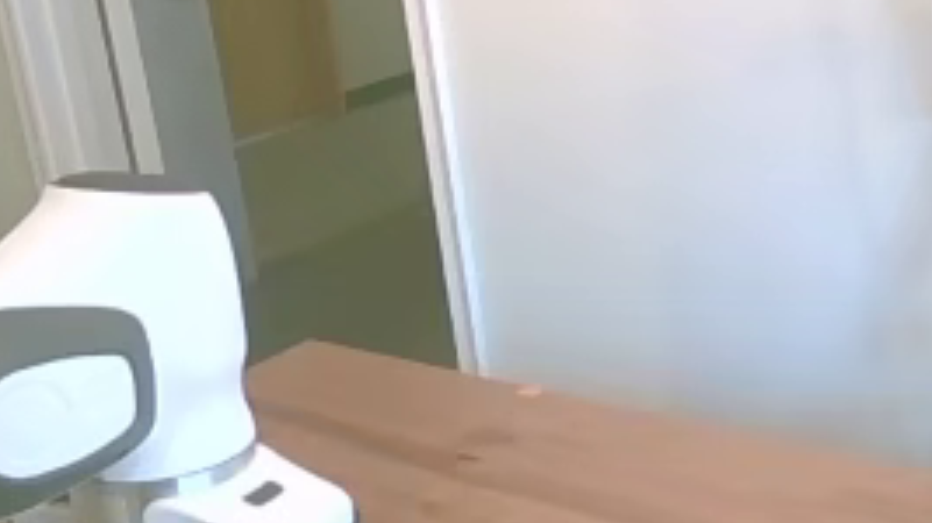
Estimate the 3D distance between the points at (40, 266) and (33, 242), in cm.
1.5
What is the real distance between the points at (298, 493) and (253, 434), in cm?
3.6
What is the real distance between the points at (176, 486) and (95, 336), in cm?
9.1
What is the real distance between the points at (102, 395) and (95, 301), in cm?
4.0
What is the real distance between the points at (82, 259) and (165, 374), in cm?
6.3
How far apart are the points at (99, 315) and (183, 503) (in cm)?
10.1
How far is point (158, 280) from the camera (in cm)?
59.4
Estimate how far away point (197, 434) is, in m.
0.615
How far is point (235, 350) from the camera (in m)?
0.627
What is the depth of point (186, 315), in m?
0.602
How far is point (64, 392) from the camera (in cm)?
54.8
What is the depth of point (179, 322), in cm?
60.1
